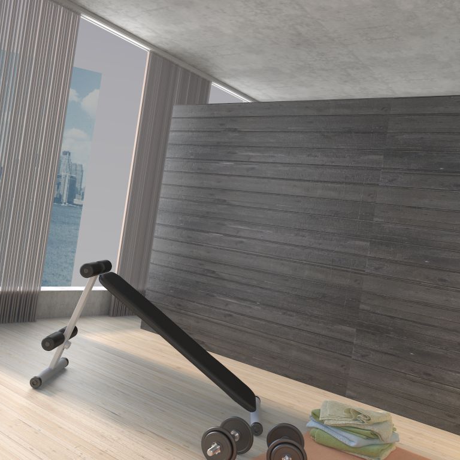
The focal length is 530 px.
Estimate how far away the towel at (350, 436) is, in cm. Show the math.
Edges: (306, 425), (398, 441)
Physical span: about 50.9 cm
Apparent span = sqrt((398 - 306)^2 + (441 - 425)^2) = 93 px
Distance = focal length * physical span / apparent span = 530 * 50.9 / 93 = 290.1 cm
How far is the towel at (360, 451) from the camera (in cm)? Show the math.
Edges: (310, 435), (392, 450)
Physical span: about 45.4 cm
Apparent span = sqrt((392 - 310)^2 + (450 - 435)^2) = 83 px
Distance = focal length * physical span / apparent span = 530 * 45.4 / 83 = 289.9 cm
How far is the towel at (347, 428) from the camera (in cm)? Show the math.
Edges: (311, 411), (394, 431)
Physical span: about 47.3 cm
Apparent span = sqrt((394 - 311)^2 + (431 - 411)^2) = 85 px
Distance = focal length * physical span / apparent span = 530 * 47.3 / 85 = 294.9 cm
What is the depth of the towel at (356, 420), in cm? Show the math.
Edges: (320, 407), (392, 429)
Physical span: about 40.9 cm
Apparent span = sqrt((392 - 320)^2 + (429 - 407)^2) = 75 px
Distance = focal length * physical span / apparent span = 530 * 40.9 / 75 = 289.0 cm
